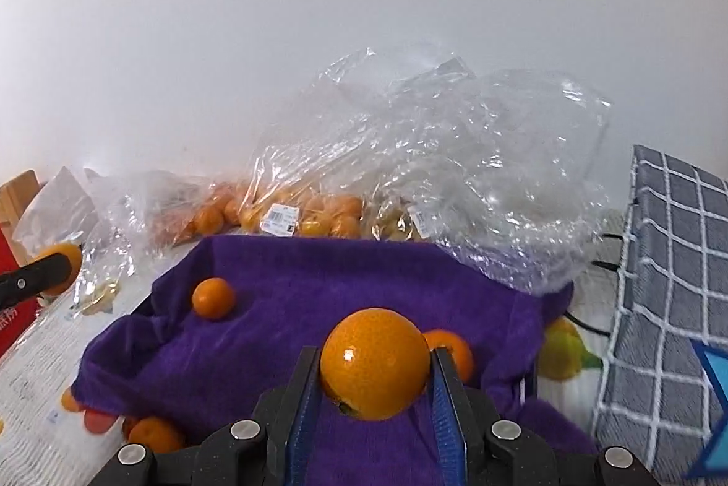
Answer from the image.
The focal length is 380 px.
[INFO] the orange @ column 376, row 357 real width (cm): 3.2
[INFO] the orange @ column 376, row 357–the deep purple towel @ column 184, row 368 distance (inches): 9.5
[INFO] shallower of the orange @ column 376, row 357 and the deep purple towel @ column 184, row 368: orange
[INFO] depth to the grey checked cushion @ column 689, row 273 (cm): 23.0
